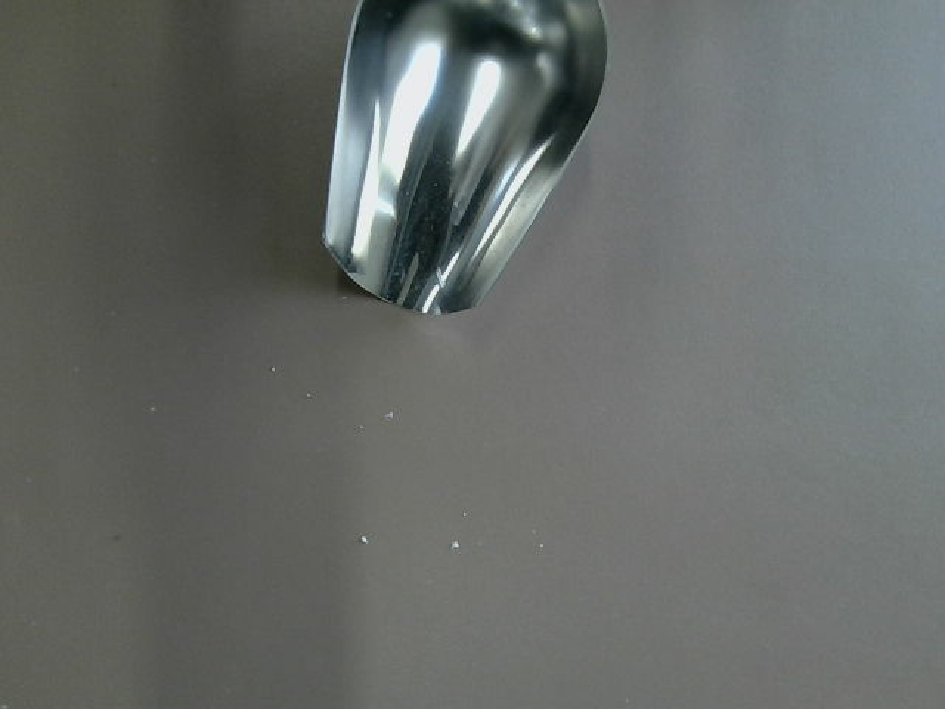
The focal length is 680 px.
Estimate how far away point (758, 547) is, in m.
0.300
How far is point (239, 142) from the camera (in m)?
0.289
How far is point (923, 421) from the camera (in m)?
0.301
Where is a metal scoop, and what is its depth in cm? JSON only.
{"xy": [470, 95], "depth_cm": 27.1}
